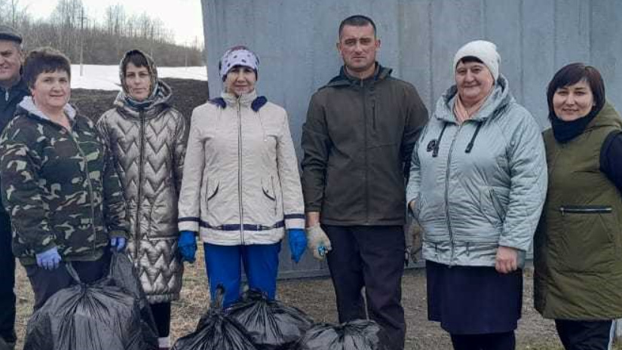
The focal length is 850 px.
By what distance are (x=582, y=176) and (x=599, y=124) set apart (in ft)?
0.69

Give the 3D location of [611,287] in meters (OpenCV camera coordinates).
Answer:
(1.17, 0.44, 3.32)

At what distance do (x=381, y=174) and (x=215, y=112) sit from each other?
790 millimetres

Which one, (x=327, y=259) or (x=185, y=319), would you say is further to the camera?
(x=185, y=319)

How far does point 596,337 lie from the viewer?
11.1ft

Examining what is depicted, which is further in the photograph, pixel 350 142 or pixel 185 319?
pixel 185 319

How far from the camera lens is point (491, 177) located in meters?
3.39

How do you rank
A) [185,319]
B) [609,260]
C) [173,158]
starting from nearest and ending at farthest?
[609,260] → [173,158] → [185,319]

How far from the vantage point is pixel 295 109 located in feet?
16.5

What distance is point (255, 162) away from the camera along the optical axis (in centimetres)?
374

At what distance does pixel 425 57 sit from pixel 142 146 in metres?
1.93

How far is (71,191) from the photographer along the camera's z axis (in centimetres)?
364

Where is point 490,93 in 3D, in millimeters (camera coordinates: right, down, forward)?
(720, -323, 3456)

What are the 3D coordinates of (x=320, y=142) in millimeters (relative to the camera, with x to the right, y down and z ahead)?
(40, -148, 3882)

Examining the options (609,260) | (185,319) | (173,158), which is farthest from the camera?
(185,319)

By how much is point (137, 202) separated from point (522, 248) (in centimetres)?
173

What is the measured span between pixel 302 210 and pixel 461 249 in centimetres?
76

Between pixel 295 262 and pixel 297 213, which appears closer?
pixel 297 213

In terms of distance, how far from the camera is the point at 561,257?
3.41 metres

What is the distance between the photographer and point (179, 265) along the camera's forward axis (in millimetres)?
3944

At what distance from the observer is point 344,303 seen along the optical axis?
12.9ft

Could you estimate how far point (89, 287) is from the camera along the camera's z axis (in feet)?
11.1

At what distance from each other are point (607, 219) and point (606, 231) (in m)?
0.04
